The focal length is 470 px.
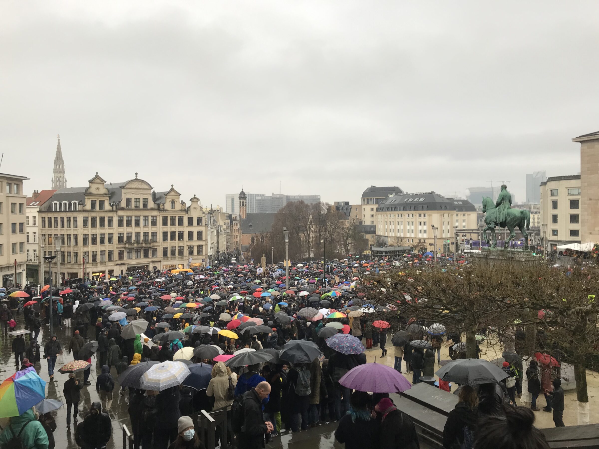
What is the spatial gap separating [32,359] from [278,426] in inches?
463

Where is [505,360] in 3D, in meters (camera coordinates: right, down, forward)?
(5.91, 3.92, 13.49)

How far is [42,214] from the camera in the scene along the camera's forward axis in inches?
2692

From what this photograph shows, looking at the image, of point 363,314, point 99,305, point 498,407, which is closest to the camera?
point 498,407

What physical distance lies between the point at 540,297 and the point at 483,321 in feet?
5.91

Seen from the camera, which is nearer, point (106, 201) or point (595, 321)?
point (595, 321)

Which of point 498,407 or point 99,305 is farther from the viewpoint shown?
point 99,305

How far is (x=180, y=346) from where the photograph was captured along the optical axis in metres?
15.4

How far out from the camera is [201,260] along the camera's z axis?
253ft

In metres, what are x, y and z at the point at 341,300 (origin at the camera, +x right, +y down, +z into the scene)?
(2.52, 4.56, 28.19)

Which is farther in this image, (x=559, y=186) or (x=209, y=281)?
(x=559, y=186)

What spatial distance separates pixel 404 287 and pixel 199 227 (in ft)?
206

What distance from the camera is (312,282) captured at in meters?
40.7

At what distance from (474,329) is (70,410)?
11.2m

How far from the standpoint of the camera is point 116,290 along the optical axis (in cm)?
3716

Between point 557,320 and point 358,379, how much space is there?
7211mm

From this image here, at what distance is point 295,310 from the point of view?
2420 centimetres

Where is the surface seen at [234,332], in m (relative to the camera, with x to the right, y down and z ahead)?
(-2.45, 4.08, 17.78)

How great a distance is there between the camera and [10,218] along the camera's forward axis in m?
44.8

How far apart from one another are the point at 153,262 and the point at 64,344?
52118 millimetres

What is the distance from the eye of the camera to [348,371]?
387 inches

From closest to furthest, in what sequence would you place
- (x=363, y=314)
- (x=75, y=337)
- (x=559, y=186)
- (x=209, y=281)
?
(x=75, y=337), (x=363, y=314), (x=209, y=281), (x=559, y=186)

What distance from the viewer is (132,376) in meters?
9.20
